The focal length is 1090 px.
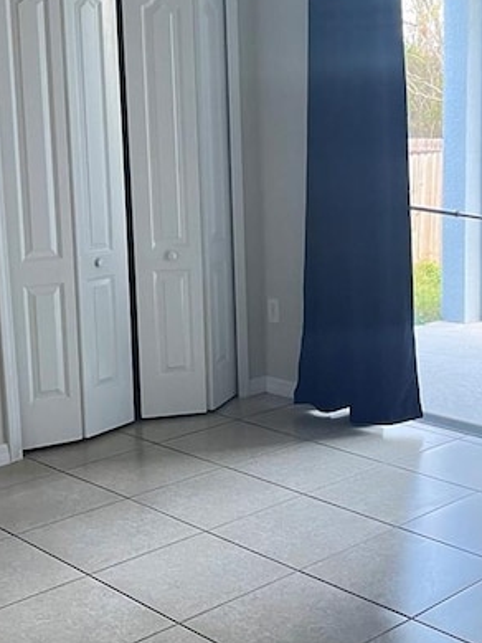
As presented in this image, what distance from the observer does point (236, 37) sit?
506 cm

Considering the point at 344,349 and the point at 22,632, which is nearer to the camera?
the point at 22,632

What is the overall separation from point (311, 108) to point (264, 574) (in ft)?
7.21

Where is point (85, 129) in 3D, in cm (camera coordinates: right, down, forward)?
(-64, -80, 458)

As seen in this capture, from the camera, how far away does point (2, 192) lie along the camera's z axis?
14.4 feet

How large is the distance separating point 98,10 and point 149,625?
8.57 feet

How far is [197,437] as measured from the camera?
4802 millimetres

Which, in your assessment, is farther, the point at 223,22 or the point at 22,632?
the point at 223,22

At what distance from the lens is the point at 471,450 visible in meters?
4.43

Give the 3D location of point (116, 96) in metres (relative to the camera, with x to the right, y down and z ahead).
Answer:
(-0.53, -0.96, 4.68)

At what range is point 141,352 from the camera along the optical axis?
4.97 m

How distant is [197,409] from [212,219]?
882mm

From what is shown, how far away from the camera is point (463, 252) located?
451 cm

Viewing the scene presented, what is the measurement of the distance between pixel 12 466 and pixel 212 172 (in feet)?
5.16

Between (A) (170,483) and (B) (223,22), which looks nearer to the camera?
(A) (170,483)

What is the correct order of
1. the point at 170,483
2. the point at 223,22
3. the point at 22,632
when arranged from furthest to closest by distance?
the point at 223,22, the point at 170,483, the point at 22,632

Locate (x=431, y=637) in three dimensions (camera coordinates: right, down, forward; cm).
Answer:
(52, 85, 295)

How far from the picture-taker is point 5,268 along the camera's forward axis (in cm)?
443

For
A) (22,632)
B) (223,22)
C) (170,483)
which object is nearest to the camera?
(22,632)

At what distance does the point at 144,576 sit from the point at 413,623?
0.87 meters

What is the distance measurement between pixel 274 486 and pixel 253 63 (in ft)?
6.93

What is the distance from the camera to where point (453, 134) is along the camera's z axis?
4458 millimetres

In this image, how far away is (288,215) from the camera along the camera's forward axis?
5.18 m
